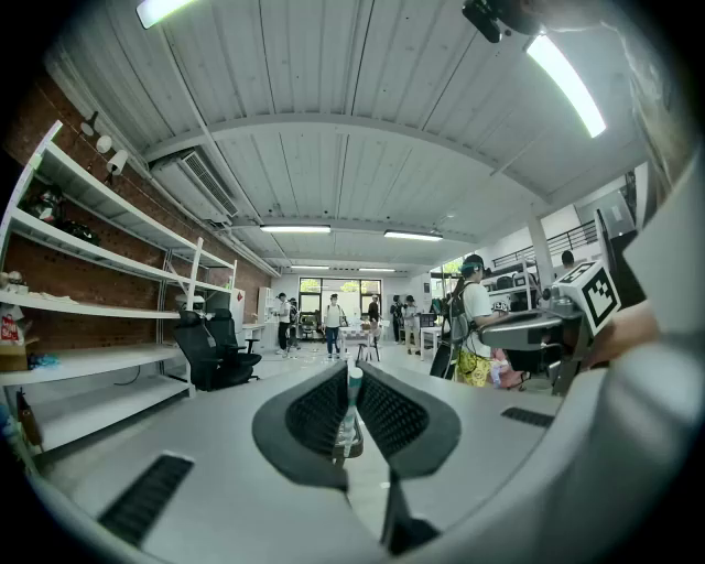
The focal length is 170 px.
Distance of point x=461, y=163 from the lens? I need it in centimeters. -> 162.1 cm
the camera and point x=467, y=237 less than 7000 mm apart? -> Yes
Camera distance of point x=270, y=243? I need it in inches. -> 161.8 in
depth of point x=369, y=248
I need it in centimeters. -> 445.9 cm
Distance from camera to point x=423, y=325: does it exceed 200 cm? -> Yes
